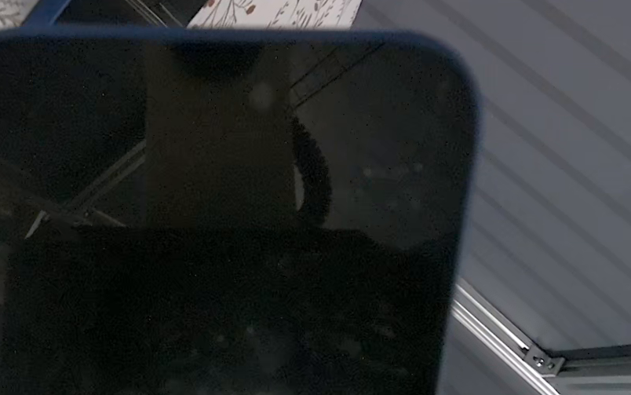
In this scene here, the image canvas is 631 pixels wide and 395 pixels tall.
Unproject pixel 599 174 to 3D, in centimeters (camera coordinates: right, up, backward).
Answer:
(23.3, 1.7, -52.3)

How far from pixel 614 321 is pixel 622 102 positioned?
0.285 m

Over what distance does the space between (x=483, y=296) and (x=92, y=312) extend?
0.770 meters

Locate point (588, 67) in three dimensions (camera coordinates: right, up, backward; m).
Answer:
(0.196, 0.091, -0.459)

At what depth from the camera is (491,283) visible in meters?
0.760

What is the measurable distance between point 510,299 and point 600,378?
0.395ft

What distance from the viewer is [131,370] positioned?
0.244 feet

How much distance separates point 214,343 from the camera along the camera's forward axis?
0.076 metres

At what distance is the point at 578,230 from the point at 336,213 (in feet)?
1.862

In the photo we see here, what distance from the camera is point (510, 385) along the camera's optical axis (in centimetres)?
79.9

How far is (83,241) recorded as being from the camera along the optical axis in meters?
0.069

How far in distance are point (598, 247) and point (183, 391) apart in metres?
0.583

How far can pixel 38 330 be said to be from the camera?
7.0 centimetres

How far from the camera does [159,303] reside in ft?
0.239

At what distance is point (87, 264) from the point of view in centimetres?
6.9

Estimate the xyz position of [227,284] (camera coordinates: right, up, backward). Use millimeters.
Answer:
(-13, -12, -74)

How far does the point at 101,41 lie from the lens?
0.062m

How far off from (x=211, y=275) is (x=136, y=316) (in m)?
0.012
